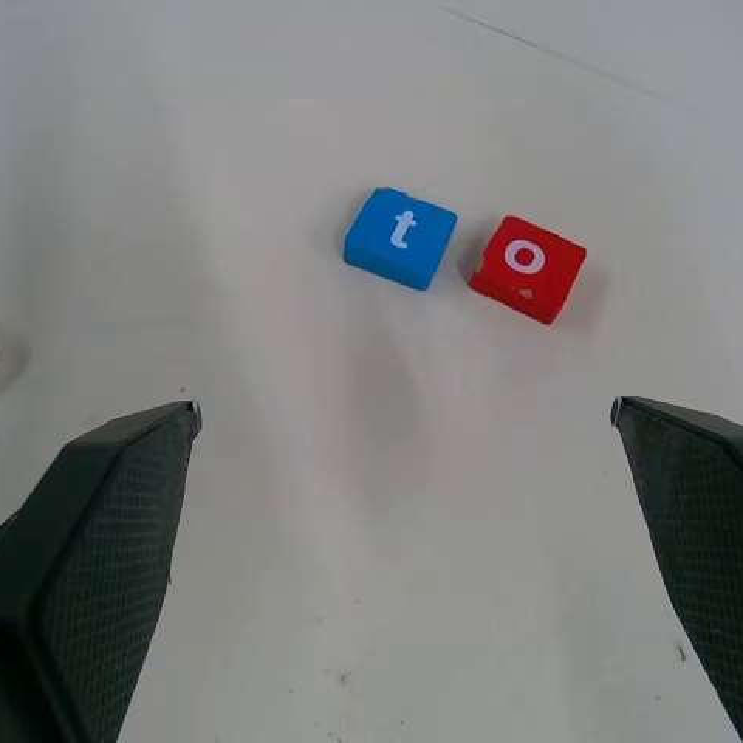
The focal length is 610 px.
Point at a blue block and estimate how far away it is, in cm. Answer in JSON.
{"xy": [400, 232], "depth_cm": 21.9}
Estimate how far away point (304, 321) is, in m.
0.21
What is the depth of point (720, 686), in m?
0.07
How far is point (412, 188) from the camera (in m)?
0.25
